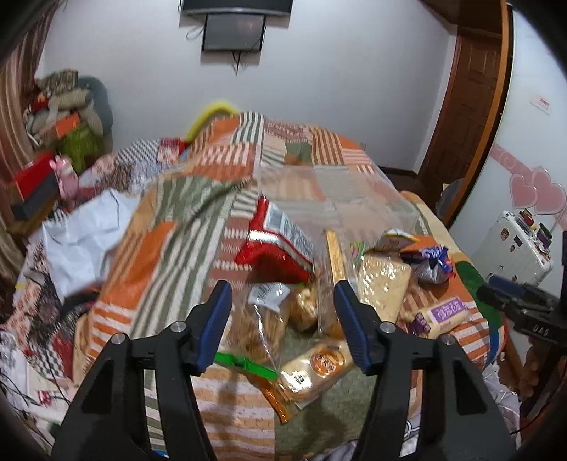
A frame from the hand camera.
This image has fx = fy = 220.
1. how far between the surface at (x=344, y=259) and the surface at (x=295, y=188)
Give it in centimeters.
Measured point to point, the surface at (x=344, y=259) and the surface at (x=295, y=188) are 33.6 centimeters apart.
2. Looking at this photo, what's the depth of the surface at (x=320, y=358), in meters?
The distance from the camera to the surface at (x=320, y=358) is 0.163 meters.
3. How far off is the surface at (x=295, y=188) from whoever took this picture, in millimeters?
Seen from the camera, the surface at (x=295, y=188) lies at a depth of 514 millimeters.
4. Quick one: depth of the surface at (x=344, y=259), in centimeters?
Measured from the camera, the surface at (x=344, y=259) is 20.4 centimeters away.
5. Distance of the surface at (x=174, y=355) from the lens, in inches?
From where the picture was taken, the surface at (x=174, y=355) is about 2.2 inches away.
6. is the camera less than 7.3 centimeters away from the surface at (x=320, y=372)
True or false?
False.
